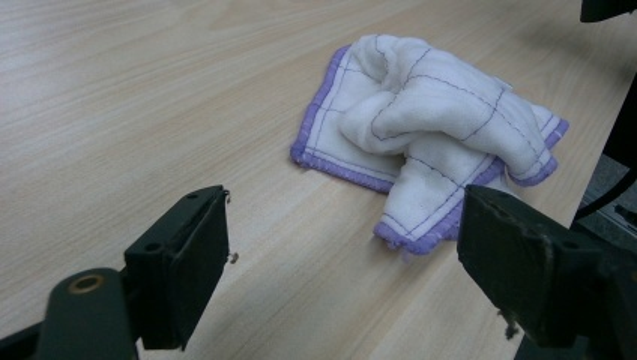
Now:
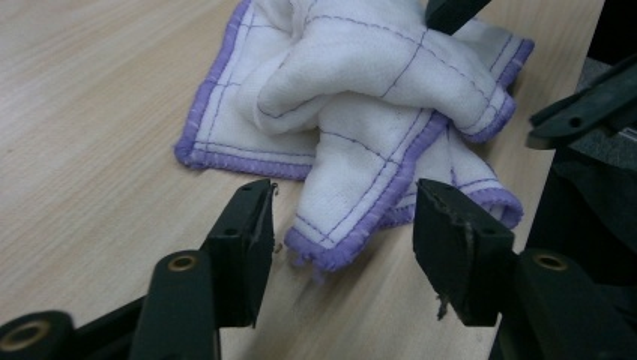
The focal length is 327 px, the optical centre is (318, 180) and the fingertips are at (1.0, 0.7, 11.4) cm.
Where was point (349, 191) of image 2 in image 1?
[427, 204]
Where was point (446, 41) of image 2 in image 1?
[513, 109]
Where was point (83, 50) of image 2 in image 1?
[219, 61]
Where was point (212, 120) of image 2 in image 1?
[317, 134]
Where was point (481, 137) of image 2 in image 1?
[527, 183]
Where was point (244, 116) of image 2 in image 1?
[344, 135]
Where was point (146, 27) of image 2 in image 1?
[266, 53]
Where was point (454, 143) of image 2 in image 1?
[503, 185]
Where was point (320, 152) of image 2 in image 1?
[405, 172]
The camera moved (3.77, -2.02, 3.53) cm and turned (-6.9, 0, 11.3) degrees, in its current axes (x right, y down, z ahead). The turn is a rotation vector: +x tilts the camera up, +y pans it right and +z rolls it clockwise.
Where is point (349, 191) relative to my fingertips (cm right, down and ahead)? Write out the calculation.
Same point in image 1: (427, 204)
Lens distortion: small
With the camera's turn undone = (427, 204) rotated by (6.9, 0, -11.3) degrees = (426, 143)
Parallax in x = 426 − 349 = 77 px
Pixels from centre = 426 − 318 = 108 px
Depth = (focal length × move right − pixels from centre × move ahead) ÷ parallax = (327 × 3.77 − 108 × 3.53) ÷ 77 = (1232.79 − 381.24) ÷ 77 = 851.55 ÷ 77 = 11.1 cm
Right of the camera = (x − centre x) × depth ÷ focal length = (349 − 318) × 11.1 ÷ 327 = 1.1 cm
Down from the camera = (y − centre y) × depth ÷ focal length = (191 − 180) × 11.1 ÷ 327 = 0.4 cm
From the fingertips = (right, down, depth) − fingertips = (1.1, 0.4, 11.1) − (1.0, 0.7, 11.4) = (0.1, -0.3, -0.3) cm
Is that point where the fingertips would close? yes
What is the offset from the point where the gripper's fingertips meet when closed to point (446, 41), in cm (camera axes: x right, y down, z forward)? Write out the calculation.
Same point in image 1: (513, 109)
Lens distortion: small
With the camera's turn undone = (513, 109) rotated by (6.9, 0, -11.3) degrees = (499, 28)
Parallax in x = 499 − 446 = 53 px
Pixels from centre = 499 − 318 = 181 px
Depth = (focal length × move right − pixels from centre × move ahead) ÷ parallax = (327 × 3.77 − 181 × 3.53) ÷ 53 = (1232.79 − 638.93) ÷ 53 = 593.86 ÷ 53 = 11.2 cm
Right of the camera = (x − centre x) × depth ÷ focal length = (446 − 318) × 11.2 ÷ 327 = 4.4 cm
Down from the camera = (y − centre y) × depth ÷ focal length = (41 − 180) × 11.2 ÷ 327 = -4.8 cm
From the fingertips = (right, down, depth) − fingertips = (4.4, -4.8, 11.2) − (1.0, 0.7, 11.4) = (3.4, -5.5, -0.2) cm
Is that point where the fingertips would close? no
